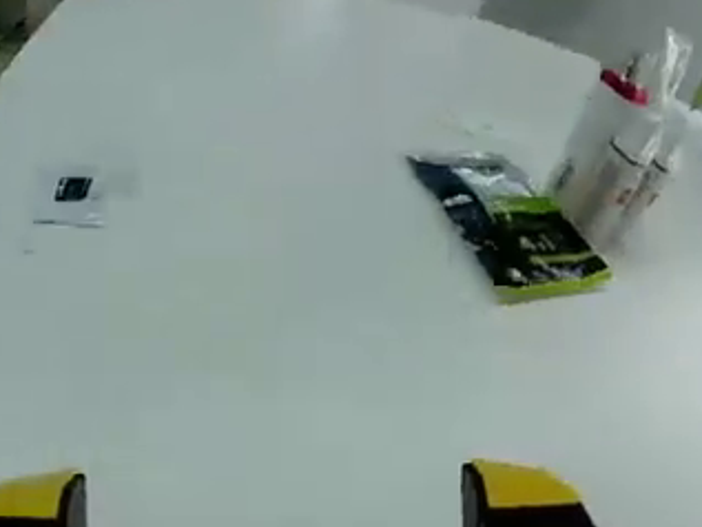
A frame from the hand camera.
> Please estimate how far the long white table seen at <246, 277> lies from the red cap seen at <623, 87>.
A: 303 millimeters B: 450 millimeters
A
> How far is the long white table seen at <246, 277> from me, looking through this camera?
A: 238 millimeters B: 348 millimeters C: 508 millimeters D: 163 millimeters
A
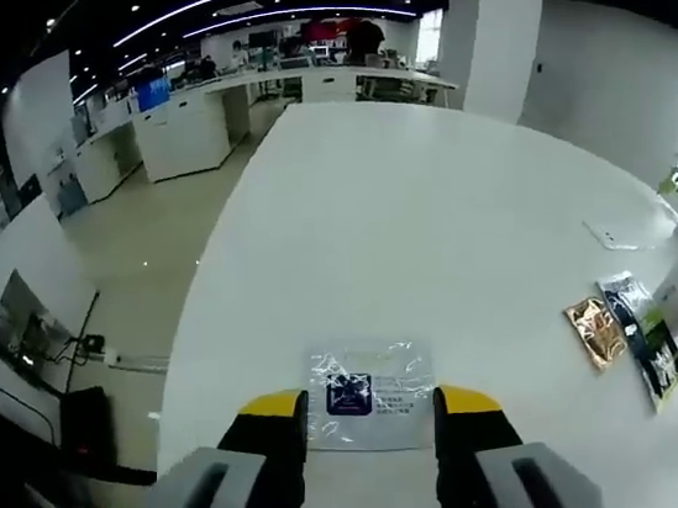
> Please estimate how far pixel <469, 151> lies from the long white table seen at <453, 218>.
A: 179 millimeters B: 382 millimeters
A
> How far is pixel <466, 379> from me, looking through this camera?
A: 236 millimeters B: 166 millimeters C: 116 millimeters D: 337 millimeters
C
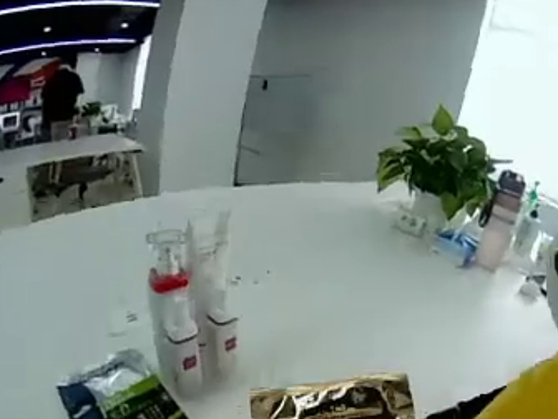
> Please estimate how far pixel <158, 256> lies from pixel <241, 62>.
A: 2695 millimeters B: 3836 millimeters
A
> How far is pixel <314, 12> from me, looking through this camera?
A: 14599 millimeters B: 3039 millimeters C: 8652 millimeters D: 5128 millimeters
B
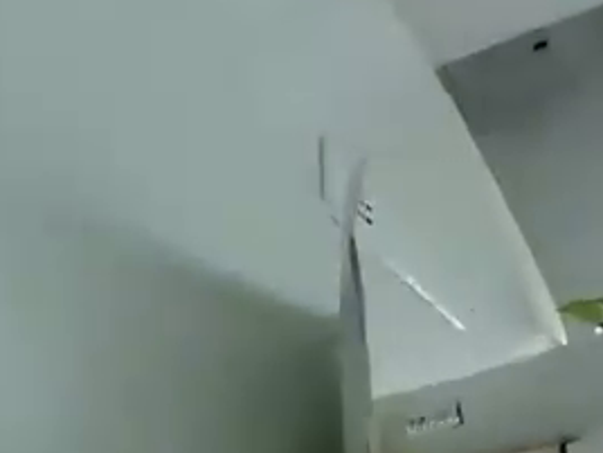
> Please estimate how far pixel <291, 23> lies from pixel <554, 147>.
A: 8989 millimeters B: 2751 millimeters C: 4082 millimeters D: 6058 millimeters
B
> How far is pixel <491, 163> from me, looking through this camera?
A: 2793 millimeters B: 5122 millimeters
A
